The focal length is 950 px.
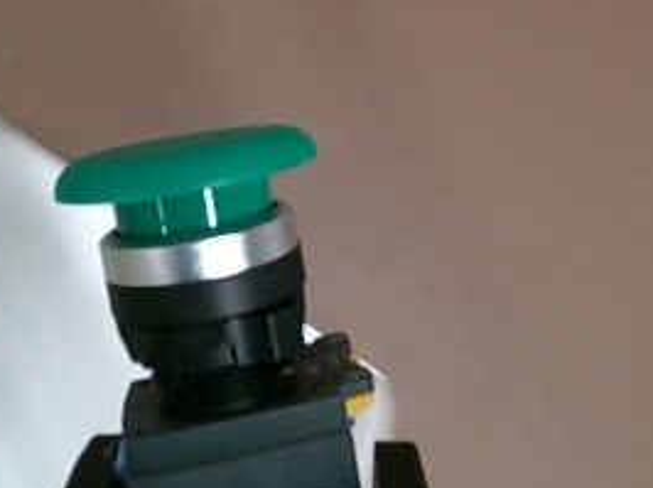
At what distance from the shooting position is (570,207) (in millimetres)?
444

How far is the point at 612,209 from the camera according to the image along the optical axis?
1.473ft

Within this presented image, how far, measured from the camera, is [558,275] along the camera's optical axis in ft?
1.458

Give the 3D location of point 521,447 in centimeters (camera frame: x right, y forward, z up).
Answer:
(8.9, 44.5, -9.2)

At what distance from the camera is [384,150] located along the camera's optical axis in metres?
0.423

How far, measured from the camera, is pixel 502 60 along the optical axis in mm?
433

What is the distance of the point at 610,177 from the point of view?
44.8 centimetres

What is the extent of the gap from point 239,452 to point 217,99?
280mm

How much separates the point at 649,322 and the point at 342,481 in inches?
13.53

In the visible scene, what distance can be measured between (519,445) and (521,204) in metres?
0.110

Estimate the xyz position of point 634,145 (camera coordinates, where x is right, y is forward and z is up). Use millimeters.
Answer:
(147, 450, 47)

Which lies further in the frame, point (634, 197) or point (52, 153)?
point (634, 197)

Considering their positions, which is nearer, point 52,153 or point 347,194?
point 52,153

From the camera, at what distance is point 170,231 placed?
0.142 m

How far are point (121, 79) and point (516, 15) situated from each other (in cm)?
18.2

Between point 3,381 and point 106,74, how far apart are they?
13.0cm

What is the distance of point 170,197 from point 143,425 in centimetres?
3.4

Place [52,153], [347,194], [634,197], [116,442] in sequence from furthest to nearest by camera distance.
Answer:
1. [634,197]
2. [347,194]
3. [52,153]
4. [116,442]

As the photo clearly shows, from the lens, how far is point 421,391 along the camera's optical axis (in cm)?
43.3

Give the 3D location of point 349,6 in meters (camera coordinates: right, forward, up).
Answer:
(0.011, 0.416, 0.106)

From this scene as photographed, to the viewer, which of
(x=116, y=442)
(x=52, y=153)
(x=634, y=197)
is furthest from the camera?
(x=634, y=197)

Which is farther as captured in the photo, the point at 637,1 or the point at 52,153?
the point at 637,1

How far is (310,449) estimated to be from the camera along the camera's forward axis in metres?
0.146
